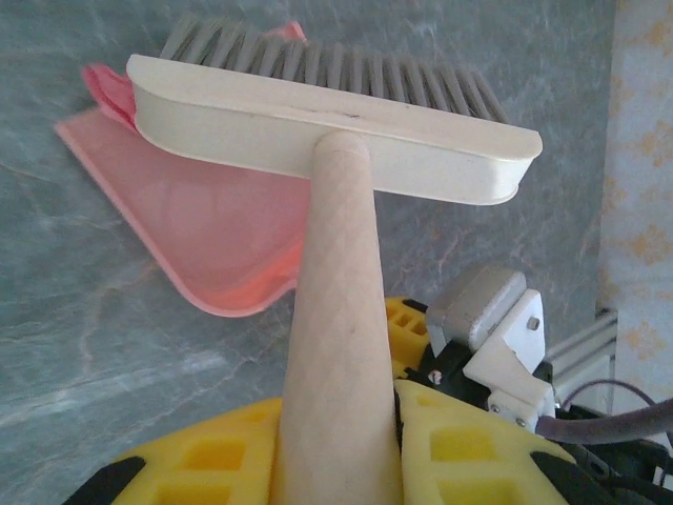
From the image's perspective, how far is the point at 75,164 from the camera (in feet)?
0.642

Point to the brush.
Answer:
[315,126]

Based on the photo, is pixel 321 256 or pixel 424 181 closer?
pixel 321 256

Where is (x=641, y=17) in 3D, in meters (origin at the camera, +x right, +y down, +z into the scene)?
(0.420, -0.319, 0.556)

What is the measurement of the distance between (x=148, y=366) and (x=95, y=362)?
1.06 inches

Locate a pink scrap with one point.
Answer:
[105,86]

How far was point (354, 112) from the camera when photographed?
146mm

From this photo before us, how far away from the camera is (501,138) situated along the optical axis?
6.09 inches

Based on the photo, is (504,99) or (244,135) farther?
(504,99)

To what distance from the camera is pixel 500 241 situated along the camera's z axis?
1.369 ft

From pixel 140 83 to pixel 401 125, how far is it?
0.091 meters

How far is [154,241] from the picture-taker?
22.0 cm

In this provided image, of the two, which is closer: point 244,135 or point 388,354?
point 388,354

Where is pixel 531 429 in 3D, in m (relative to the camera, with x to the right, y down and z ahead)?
(0.065, 0.057, 0.133)

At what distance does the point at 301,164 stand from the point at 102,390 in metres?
0.163

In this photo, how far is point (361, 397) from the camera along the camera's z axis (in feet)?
0.251

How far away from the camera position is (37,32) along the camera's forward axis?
0.597 ft

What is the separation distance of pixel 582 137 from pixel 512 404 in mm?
475

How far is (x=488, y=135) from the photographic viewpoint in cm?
15.4
